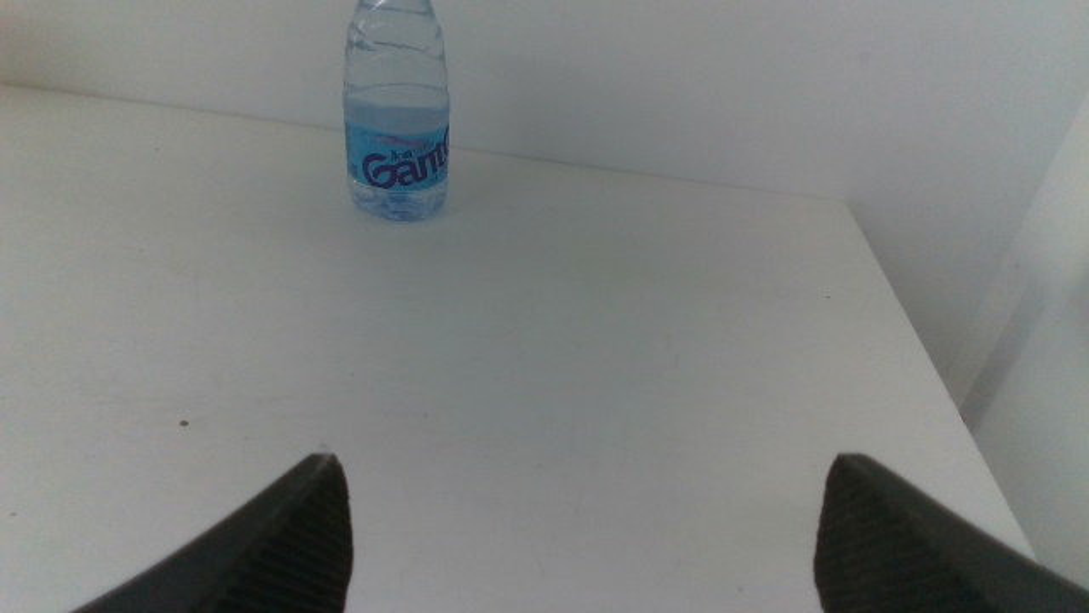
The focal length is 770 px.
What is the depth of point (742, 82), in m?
0.60
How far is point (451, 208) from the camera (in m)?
0.54
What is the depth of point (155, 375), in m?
0.36
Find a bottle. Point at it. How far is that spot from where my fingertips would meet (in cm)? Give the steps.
Where the fingertips would meet: at (586, 510), depth: about 11.9 cm
Bottle: at (395, 53), depth: about 45.8 cm
Ahead = object depth - fingertip depth = 45.8 - 11.9 = 33.9 cm
Right of the fingertips: about -9.5 cm
Down from the fingertips: about -18.1 cm
Straight-line distance = sqrt(ahead^2 + right^2 + down^2) = sqrt(33.9^2 + (-9.5)^2 + (-18.1)^2) = 39.6 cm
